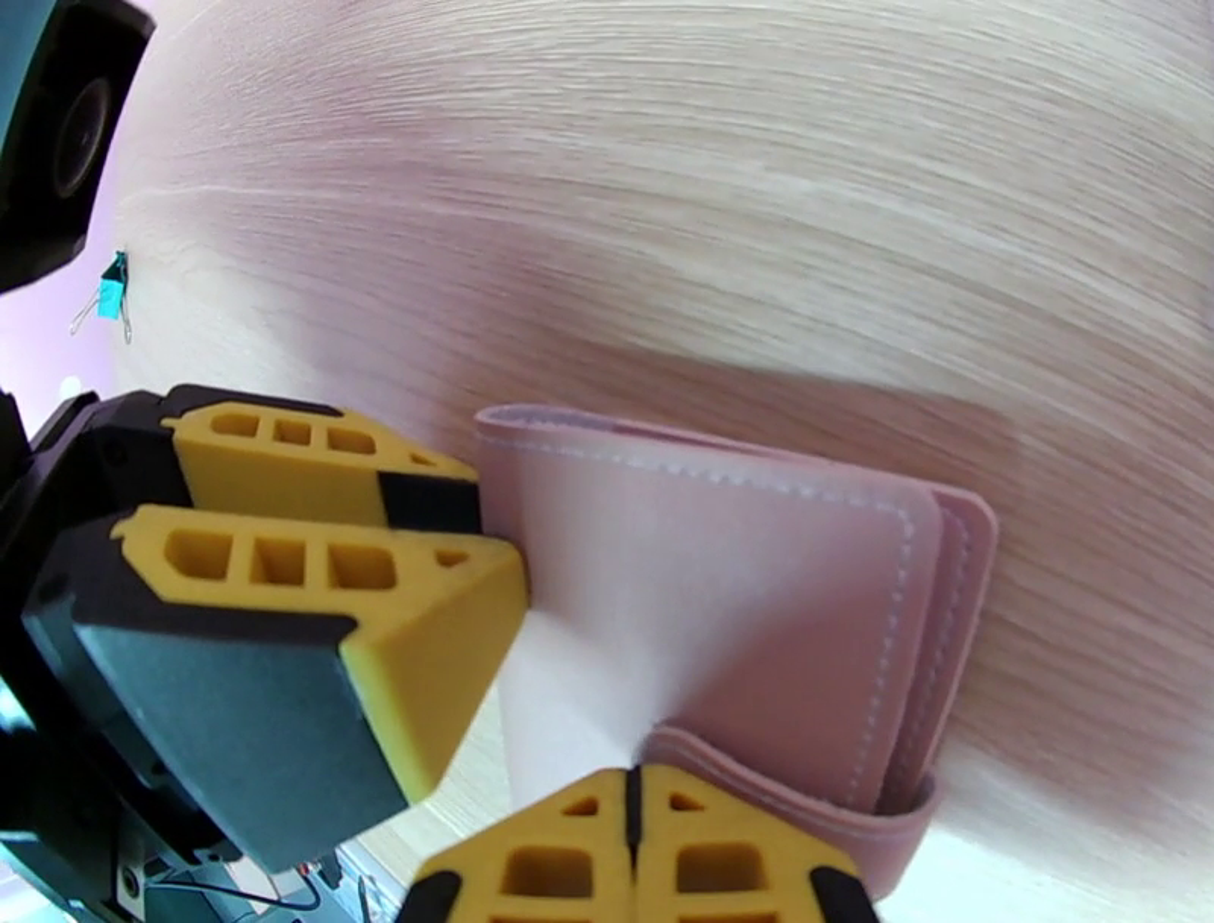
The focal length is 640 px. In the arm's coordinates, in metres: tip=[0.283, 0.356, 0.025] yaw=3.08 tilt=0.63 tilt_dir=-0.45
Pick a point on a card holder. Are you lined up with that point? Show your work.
Card holder: pixel (727, 609)
Going straight down, the gripper lands at: (704, 729)
Error right in the image ≈ 0.010 m
Error up in the image ≈ 0.034 m
Image right, in the arm's axes = (cos(yaw), sin(yaw)) = (cos(3.08), sin(3.08)) = (-0.998, 0.062)
Image up, in the arm's axes = (-sin(yaw), cos(yaw)) = (-0.062, -0.998)
Move = error right × image right + error up × image up = 0.010 × (-0.998, 0.062) + 0.034 × (-0.062, -0.998) = (-0.012, -0.033) m
Target = tip + move = (0.283, 0.356) + (-0.012, -0.033) = (0.271, 0.323) m
Distance to move = √((-0.012)² + (-0.033)²) = 0.035 m
Lined up (within 0.02 m)? 0.035 ≥ 0.02, so no
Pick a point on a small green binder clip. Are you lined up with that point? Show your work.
Small green binder clip: pixel (110, 298)
Going straight down, the gripper lands at: (704, 729)
Error right in the image ≈ -0.424 m
Error up in the image ≈ 0.114 m
Image right, in the arm's axes = (cos(yaw), sin(yaw)) = (cos(3.08), sin(3.08)) = (-0.998, 0.062)
Image up, in the arm's axes = (-sin(yaw), cos(yaw)) = (-0.062, -0.998)
Move = error right × image right + error up × image up = -0.424 × (-0.998, 0.062) + 0.114 × (-0.062, -0.998) = (0.416, -0.140) m
Target = tip + move = (0.283, 0.356) + (0.416, -0.140) = (0.699, 0.216) m
Distance to move = √(0.416² + (-0.140)²) = 0.439 m
Lined up (within 0.02 m)? 0.439 ≥ 0.02, so no
